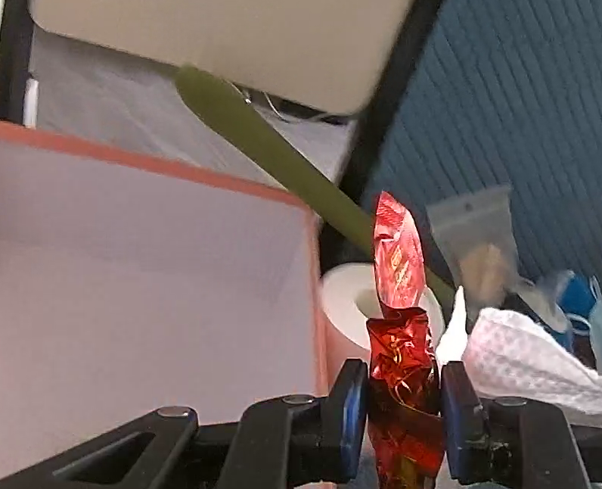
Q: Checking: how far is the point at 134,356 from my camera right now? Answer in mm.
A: Approx. 426mm
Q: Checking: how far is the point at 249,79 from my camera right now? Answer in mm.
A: Approx. 432mm
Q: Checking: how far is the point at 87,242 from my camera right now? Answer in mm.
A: Approx. 476mm
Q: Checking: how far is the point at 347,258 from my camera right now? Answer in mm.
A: Approx. 479mm
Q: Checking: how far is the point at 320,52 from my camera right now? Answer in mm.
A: Approx. 417mm
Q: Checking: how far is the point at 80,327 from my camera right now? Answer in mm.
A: Approx. 429mm
